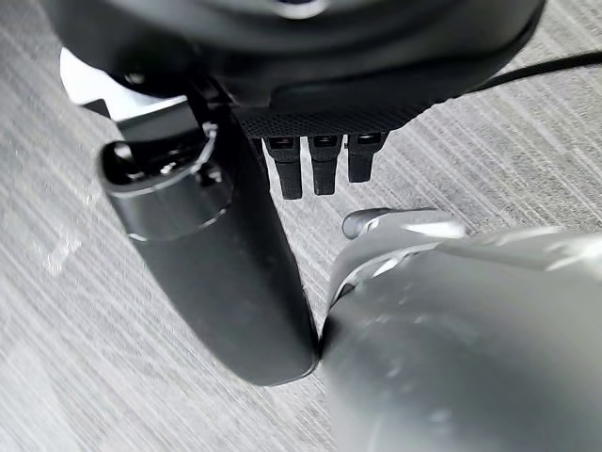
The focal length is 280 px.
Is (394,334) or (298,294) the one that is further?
(394,334)

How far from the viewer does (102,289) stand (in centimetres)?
73.3

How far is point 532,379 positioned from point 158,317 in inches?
30.07

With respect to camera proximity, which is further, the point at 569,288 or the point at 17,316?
the point at 17,316

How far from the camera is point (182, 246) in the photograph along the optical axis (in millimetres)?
63

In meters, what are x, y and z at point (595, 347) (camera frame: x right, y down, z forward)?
(0.089, 0.034, 0.084)

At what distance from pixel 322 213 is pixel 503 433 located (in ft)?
1.829

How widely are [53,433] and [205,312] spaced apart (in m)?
1.205

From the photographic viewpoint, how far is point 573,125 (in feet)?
1.754

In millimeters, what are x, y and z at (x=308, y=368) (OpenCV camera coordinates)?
(3, 48, 102)

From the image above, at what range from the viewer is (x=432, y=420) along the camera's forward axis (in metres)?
0.088

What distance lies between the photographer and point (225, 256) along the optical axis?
6.6 centimetres

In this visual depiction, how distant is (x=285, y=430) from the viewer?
2.144 ft

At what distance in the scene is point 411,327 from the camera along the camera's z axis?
4.75 inches

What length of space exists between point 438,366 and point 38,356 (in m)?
1.142

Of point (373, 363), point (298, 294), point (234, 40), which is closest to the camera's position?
point (234, 40)

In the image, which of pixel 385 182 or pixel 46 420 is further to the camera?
pixel 46 420

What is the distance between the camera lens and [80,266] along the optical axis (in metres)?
0.745

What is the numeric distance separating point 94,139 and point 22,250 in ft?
1.366

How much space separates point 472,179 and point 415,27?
625 millimetres

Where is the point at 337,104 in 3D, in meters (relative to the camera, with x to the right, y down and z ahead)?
(0.008, -0.029, 0.062)

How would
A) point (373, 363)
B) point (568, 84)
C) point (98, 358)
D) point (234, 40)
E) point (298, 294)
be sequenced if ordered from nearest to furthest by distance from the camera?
1. point (234, 40)
2. point (298, 294)
3. point (373, 363)
4. point (568, 84)
5. point (98, 358)

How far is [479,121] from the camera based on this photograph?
55.5cm
